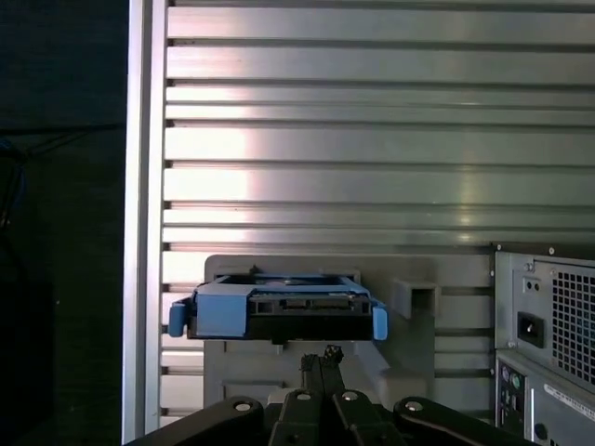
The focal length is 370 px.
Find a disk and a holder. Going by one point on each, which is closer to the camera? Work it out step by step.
Disk: pixel (278, 312), depth ≈ 19.8 cm
Holder: pixel (402, 297), depth ≈ 31.9 cm
Depths: 19.8 < 31.9
Closer to the camera: disk
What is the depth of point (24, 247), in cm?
115.5
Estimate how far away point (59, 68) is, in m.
1.182
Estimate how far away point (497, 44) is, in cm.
35.6
